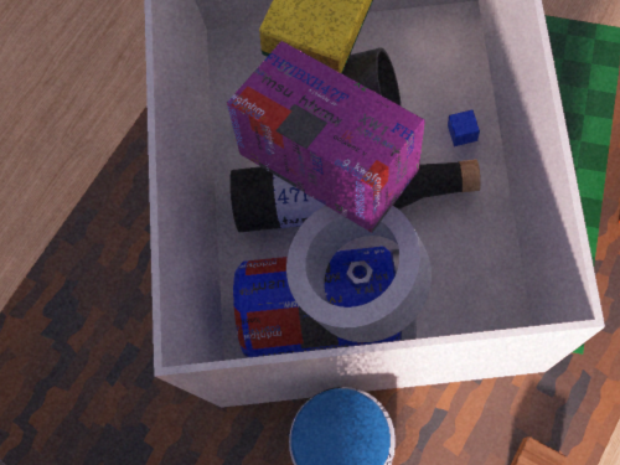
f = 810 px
Query: For this image, determine the depth of the block at (463, 128). I need it in cm.
Result: 78.5
Query: For this image, determine the depth of the spot at pixel (180, 243). I need it in cm.
Result: 64.1
Query: For this image, determine the depth of the jar at (342, 442). I need it in cm.
Result: 60.6
Query: For this image, determine the depth of the spot at pixel (506, 273). I need it in cm.
Result: 76.3
Query: For this image, determine the depth of the spot at pixel (225, 392). I need it in cm.
Result: 65.8
Query: For this image, determine the depth of the spot at pixel (135, 91). I need it in cm.
Result: 155.1
Query: Which is closer: the spot at pixel (418, 318), the spot at pixel (360, 98)?
Result: spot at pixel (360, 98)
